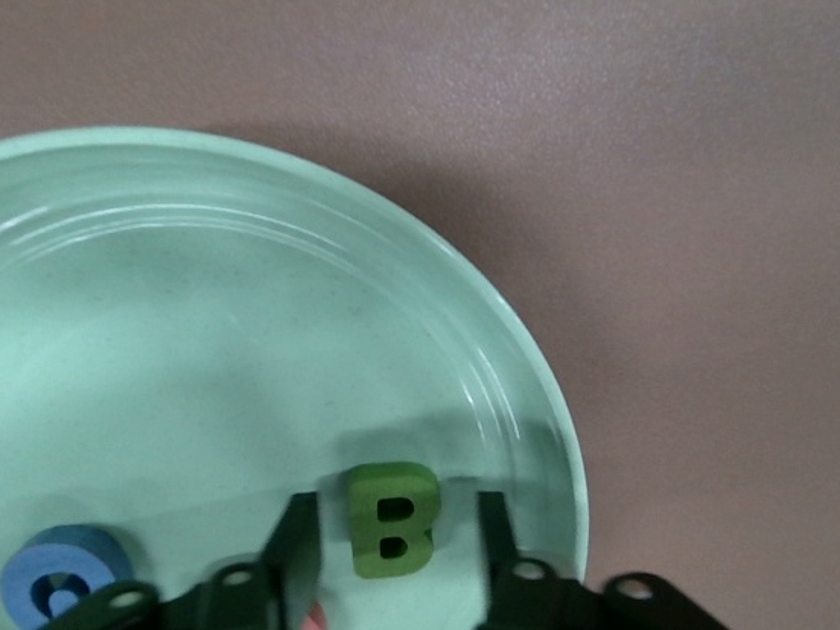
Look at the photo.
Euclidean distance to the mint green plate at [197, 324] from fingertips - 7.6 centimetres
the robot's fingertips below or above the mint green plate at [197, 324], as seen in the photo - below
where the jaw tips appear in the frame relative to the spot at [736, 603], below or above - above
